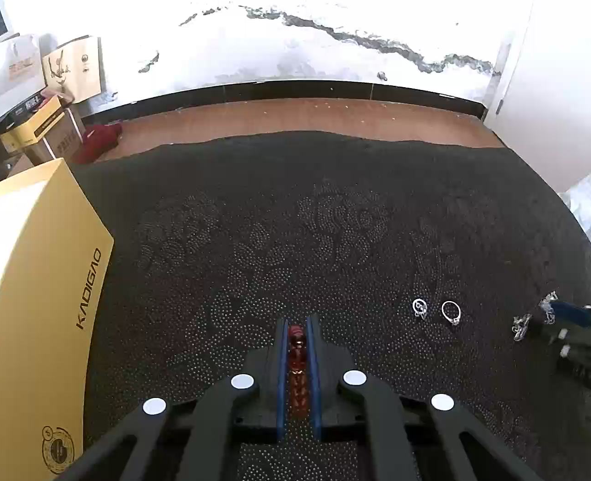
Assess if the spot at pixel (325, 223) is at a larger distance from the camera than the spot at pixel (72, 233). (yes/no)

yes

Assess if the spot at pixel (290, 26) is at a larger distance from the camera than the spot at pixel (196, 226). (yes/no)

yes

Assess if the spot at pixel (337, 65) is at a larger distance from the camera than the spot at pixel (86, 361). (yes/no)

yes

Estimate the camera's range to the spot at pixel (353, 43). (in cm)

115.5 centimetres

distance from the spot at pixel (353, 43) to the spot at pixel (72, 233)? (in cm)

147.7 centimetres

